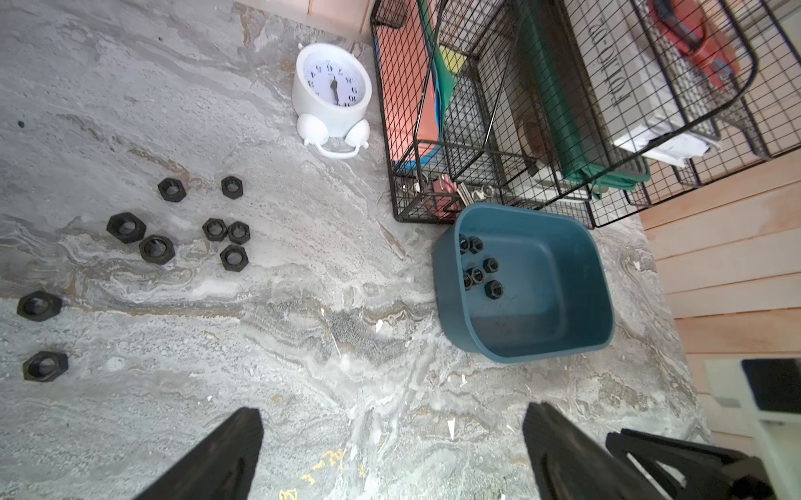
> Would at least one of these be false in the camera view: 'the white alarm clock is right of the gripper', 'the gripper is left of the white alarm clock'?
yes
> Is the pixel column number of the box located at 541,277 lower than that of the image's centre column?
no
> If the gripper shifted slightly right, as seen from its camera, would its distance to the white alarm clock become smaller or larger?
larger
